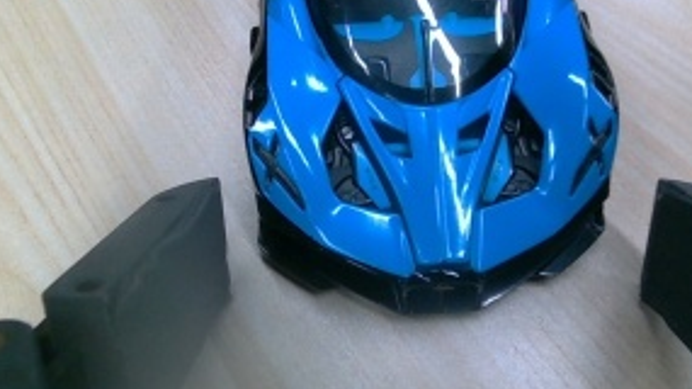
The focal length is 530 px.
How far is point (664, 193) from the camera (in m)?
0.082
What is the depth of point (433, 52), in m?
0.100
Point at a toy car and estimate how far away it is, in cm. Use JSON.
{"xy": [433, 105], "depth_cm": 9.6}
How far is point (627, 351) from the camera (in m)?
0.096
